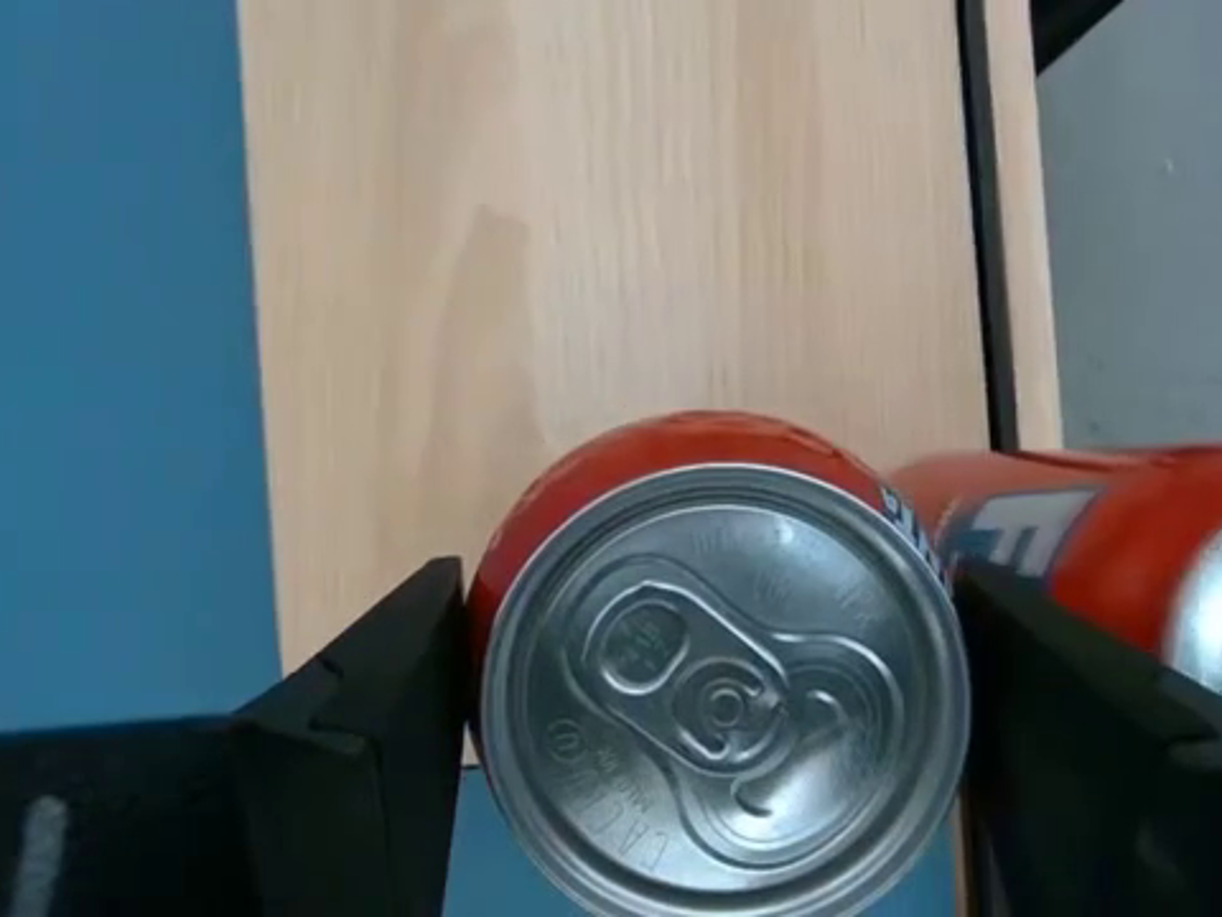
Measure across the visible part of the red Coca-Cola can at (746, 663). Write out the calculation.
Real size ≈ 5.2 cm
Edge pixels: (479, 663), (963, 663)
Size in the image = 963 − 479 = 484 px
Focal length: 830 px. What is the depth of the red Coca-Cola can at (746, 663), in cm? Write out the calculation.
Depth = focal length × real size / size in the image = 830 × 5.2 / 484 = 8.9 cm
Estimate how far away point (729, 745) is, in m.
0.088
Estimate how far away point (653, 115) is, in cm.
22.5
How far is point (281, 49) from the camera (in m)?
0.220
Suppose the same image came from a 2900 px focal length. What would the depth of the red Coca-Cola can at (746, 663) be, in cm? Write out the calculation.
Depth = focal length × real size / size in the image = 2900 × 5.2 / 484 = 31.2 cm
